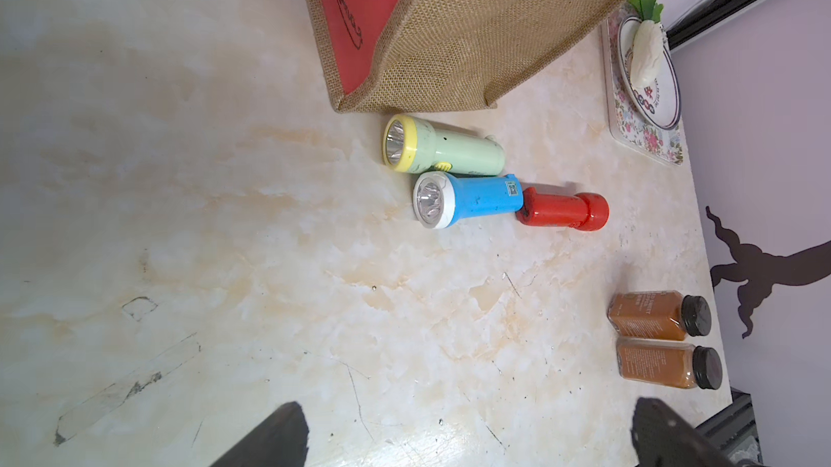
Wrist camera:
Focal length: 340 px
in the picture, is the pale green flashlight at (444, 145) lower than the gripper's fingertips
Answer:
no
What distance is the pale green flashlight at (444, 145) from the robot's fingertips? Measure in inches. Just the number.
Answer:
10
